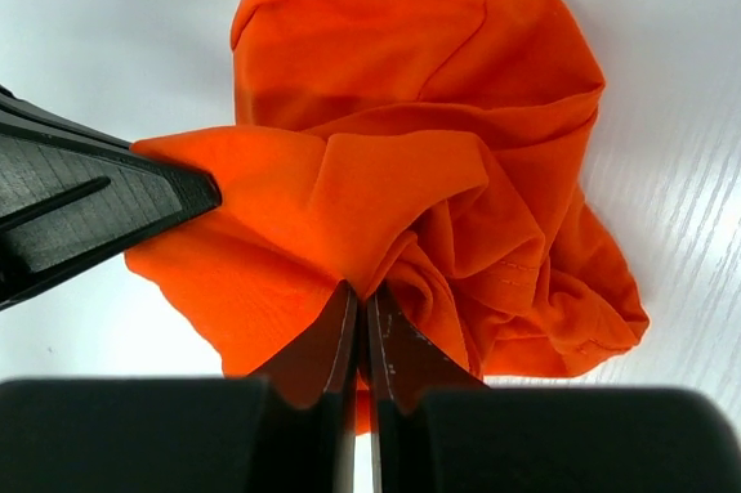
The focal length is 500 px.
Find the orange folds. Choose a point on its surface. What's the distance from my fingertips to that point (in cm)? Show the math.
Where the fingertips would meet: pixel (362, 291), depth ≈ 14.9 cm
Orange folds: pixel (418, 174), depth ≈ 14.1 cm
Ahead = object depth - fingertip depth = 14.1 - 14.9 = -0.8 cm
Right of the fingertips ≈ 1.6 cm
Down from the fingertips ≈ -3.4 cm
Straight-line distance = √(ahead² + right² + down²) = √((-0.8)² + 1.6² + (-3.4)²) = 3.8 cm
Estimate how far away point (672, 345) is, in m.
0.203
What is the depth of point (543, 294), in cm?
18.2
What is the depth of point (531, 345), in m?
0.197
